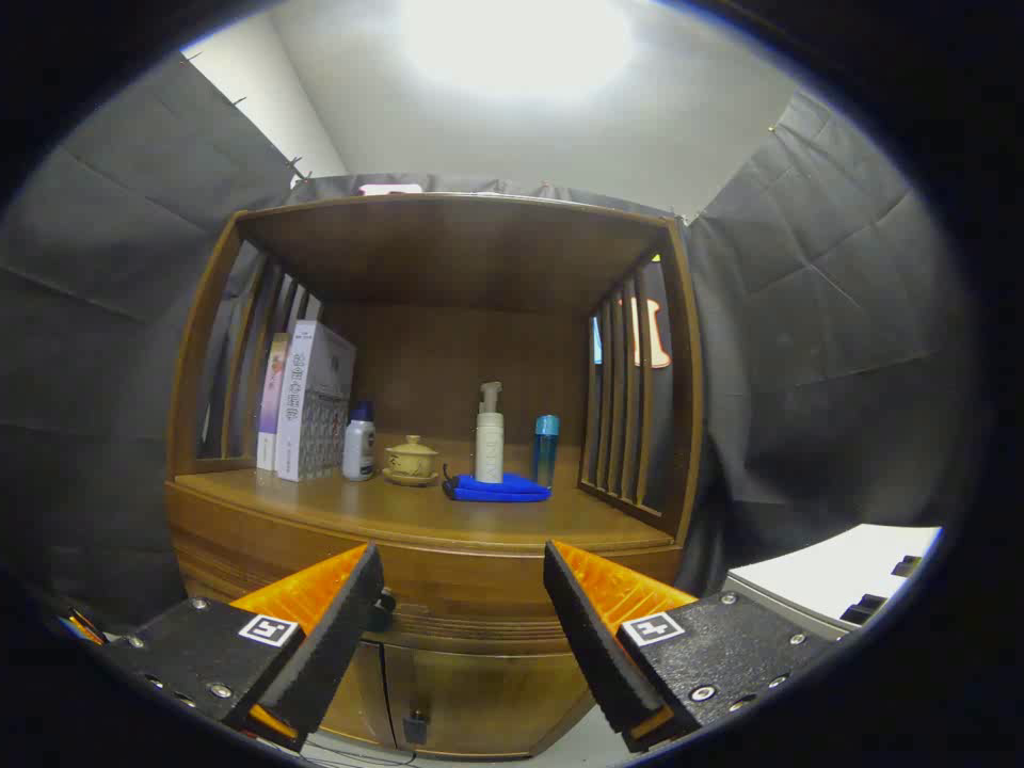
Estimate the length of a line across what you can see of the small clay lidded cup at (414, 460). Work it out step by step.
Actual span ~ 8.2 cm
Edges: (385, 458), (438, 463)
Span in pixels = sqrt((438 - 385)**2 + (463 - 458)**2) = 53 px
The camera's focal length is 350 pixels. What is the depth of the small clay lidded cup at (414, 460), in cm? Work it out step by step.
Depth = focal length * actual span / span in pixels = 350 * 8.2 / 53 = 54.2 cm
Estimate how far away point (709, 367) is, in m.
1.00
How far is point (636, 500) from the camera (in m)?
0.37
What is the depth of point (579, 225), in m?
0.34
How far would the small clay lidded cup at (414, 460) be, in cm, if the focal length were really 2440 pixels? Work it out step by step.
Depth = focal length * actual span / span in pixels = 2440 * 8.2 / 53 = 377.5 cm
